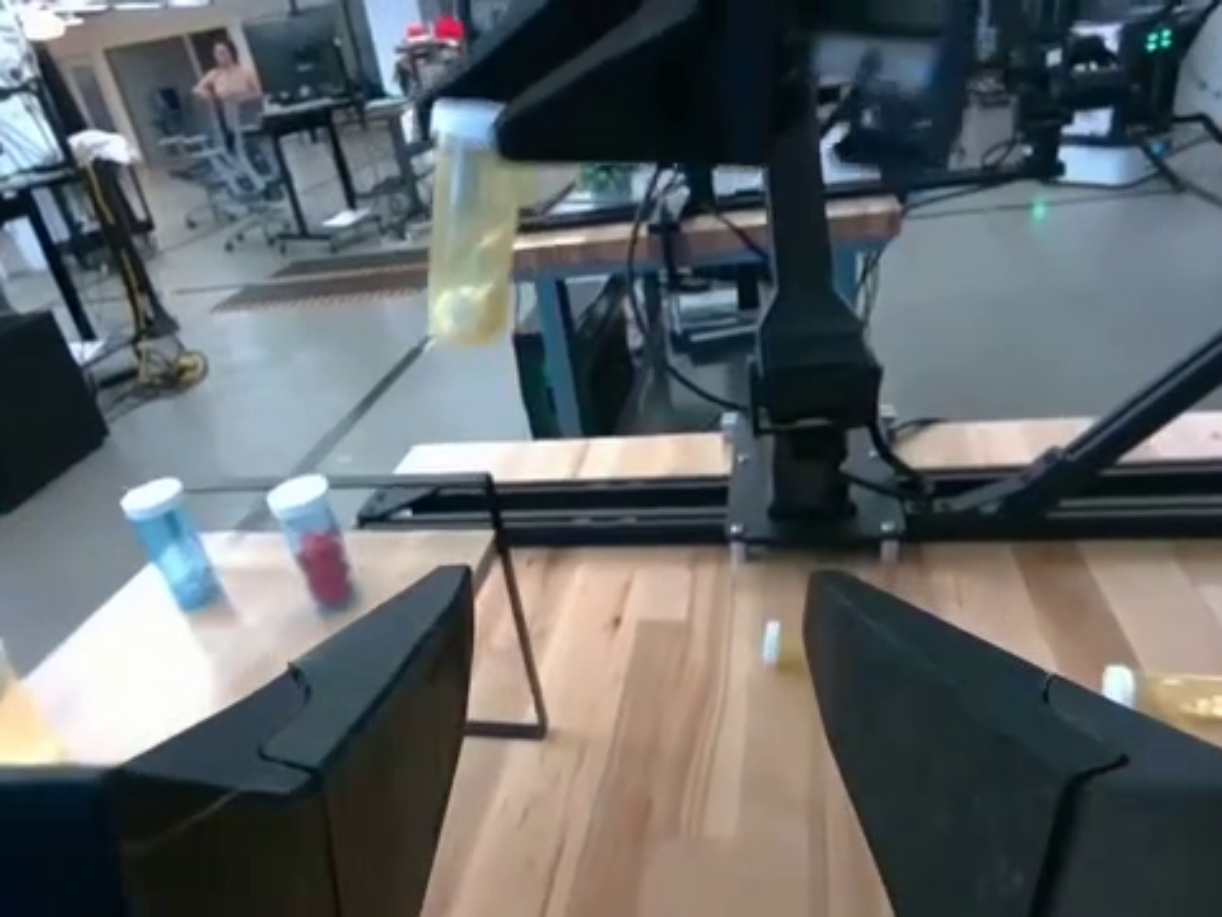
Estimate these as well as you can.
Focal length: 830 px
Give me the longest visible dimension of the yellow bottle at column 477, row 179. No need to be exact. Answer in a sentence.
Lengthwise, the yellow bottle at column 477, row 179 comes in at around 5 cm.
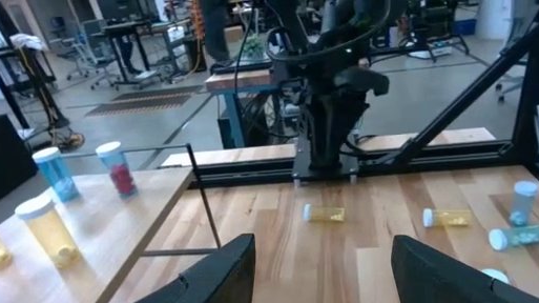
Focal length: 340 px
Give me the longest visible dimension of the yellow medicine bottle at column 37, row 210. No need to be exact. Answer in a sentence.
Lengthwise, the yellow medicine bottle at column 37, row 210 comes in at around 6 cm.
